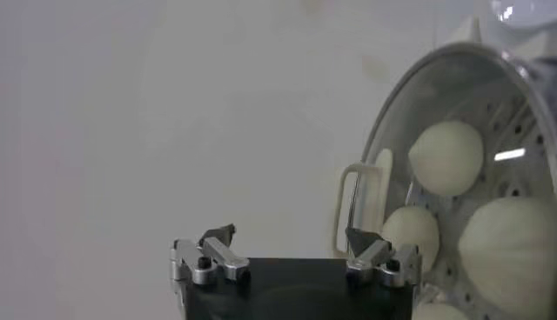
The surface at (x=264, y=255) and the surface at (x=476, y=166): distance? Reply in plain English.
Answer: Close to 15.9 in.
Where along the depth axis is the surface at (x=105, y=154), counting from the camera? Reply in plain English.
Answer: Its depth is about 23.7 in.
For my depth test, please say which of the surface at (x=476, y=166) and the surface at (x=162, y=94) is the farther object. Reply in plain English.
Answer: The surface at (x=162, y=94) is the more distant one.
